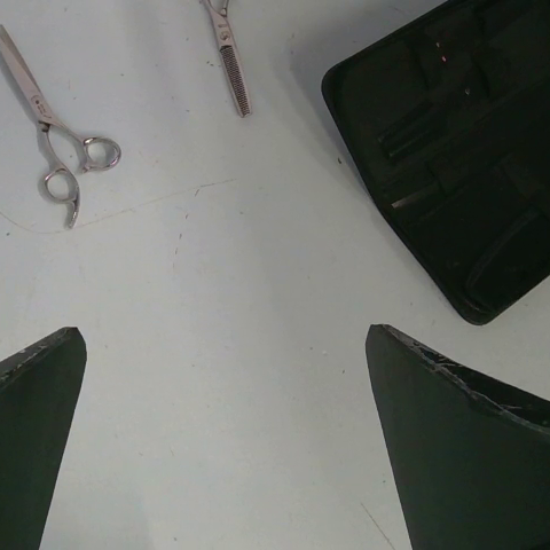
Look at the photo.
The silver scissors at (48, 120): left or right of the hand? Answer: I'm going with left.
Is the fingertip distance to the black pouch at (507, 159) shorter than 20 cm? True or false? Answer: false
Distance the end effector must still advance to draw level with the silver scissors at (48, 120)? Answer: 23.2 cm more.
